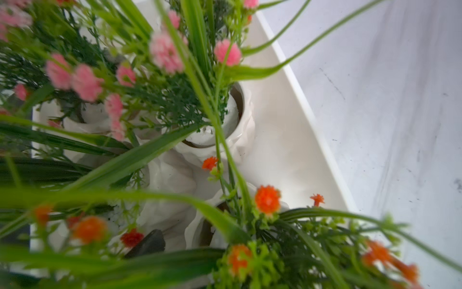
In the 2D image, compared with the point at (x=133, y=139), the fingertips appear lower.
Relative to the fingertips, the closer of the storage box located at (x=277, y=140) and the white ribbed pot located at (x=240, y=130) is the white ribbed pot.
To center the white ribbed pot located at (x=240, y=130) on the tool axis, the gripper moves 0.002 m right and 0.038 m up.
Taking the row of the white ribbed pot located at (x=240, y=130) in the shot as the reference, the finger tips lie below it.
